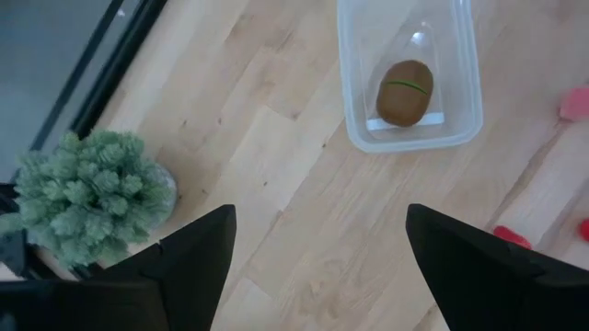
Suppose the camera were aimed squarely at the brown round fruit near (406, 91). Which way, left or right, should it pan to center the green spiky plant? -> left
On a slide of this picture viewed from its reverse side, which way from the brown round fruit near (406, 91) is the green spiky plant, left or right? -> right
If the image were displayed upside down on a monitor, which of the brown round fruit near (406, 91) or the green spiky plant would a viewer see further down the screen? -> the brown round fruit
